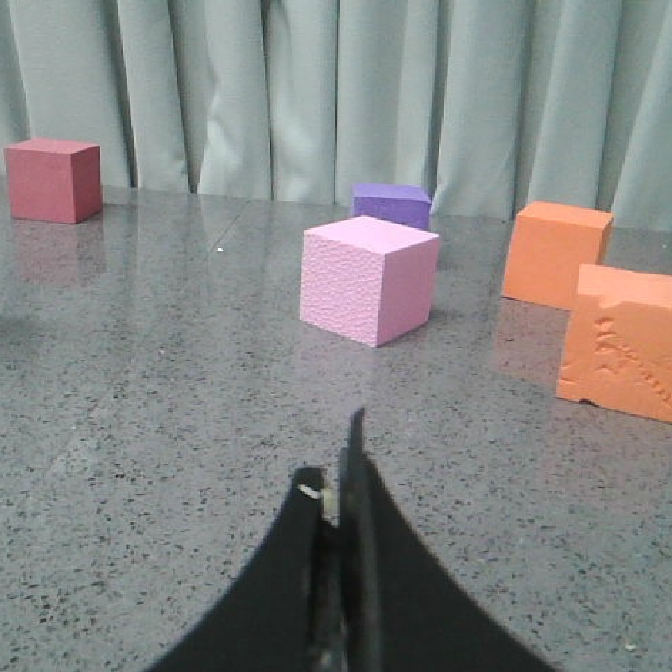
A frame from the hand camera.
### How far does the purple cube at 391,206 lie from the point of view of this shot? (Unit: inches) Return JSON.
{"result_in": 21.2}

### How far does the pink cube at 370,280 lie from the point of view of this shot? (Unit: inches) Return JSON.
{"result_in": 16.0}

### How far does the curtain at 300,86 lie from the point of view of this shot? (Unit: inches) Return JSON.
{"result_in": 28.5}

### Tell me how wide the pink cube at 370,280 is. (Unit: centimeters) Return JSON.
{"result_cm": 8.6}

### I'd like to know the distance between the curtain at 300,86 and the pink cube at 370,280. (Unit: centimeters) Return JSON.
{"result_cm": 38.9}

